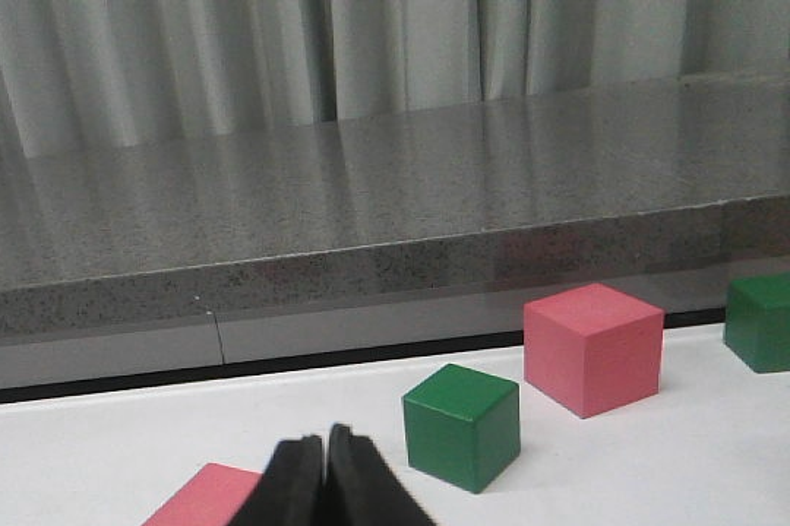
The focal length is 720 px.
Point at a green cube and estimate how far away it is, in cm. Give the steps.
Location: (460, 412)
Opposite edges: (459, 367), (463, 486)
Size in pixels = sqrt((463 - 459)^2 + (486 - 367)^2) = 119 px
Actual size: about 6.9 cm
Distance from the camera = focal length * actual size / size in pixels = 720 * 6.9 / 119 = 41.7 cm
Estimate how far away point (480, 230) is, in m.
0.511
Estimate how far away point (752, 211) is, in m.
0.490
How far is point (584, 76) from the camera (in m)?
1.043
